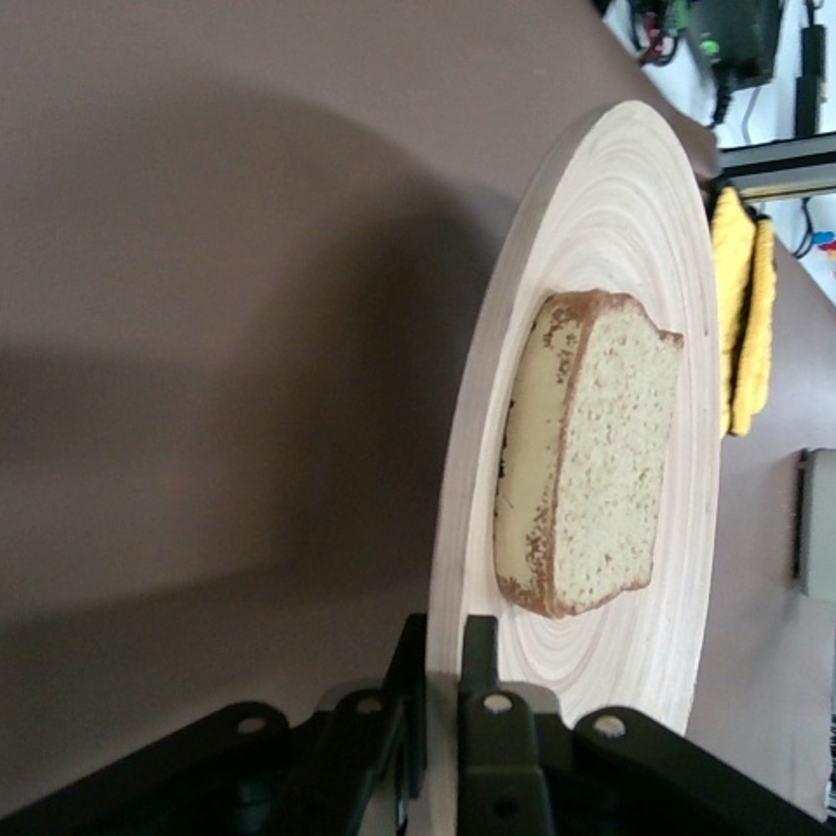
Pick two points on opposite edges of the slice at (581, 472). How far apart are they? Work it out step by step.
Actual size ≈ 10.4 cm
Opposite edges: (562, 615), (606, 292)
Apparent size = √((606 − 562)² + (615 − 292)²) = 326 px
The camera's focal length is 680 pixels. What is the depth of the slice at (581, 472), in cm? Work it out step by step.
Distance = focal length × actual size / apparent size = 680 × 10.4 / 326 = 21.7 cm
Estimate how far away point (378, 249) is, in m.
0.263
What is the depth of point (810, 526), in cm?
108.9
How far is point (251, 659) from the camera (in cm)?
22.0
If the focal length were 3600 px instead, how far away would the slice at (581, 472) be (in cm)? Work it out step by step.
Distance = focal length × actual size / apparent size = 3600 × 10.4 / 326 = 114.8 cm
